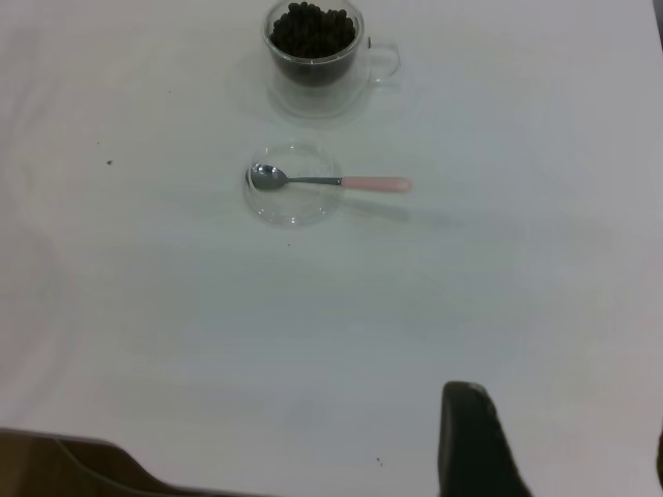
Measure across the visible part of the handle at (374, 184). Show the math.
Actual size ~ 6.1 cm
Edge pixels: (341, 184), (410, 184)
Apparent size = 410 - 341 = 69 px
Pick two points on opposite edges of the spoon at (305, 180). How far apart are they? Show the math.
Actual size ~ 13.8 cm
Edge pixels: (250, 175), (407, 191)
Apparent size = sqrt((407 - 250)**2 + (191 - 175)**2) = 158 px
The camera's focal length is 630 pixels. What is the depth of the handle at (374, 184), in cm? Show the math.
Depth = focal length * actual size / apparent size = 630 * 6.1 / 69 = 55.7 cm
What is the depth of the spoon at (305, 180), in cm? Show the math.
Depth = focal length * actual size / apparent size = 630 * 13.8 / 158 = 55.0 cm
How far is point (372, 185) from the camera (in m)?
0.55
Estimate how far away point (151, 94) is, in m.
0.60
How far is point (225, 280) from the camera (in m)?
0.51
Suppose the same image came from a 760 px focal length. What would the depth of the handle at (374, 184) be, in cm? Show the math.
Depth = focal length * actual size / apparent size = 760 * 6.1 / 69 = 67.2 cm
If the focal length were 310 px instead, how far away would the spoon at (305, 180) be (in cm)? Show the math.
Depth = focal length * actual size / apparent size = 310 * 13.8 / 158 = 27.1 cm
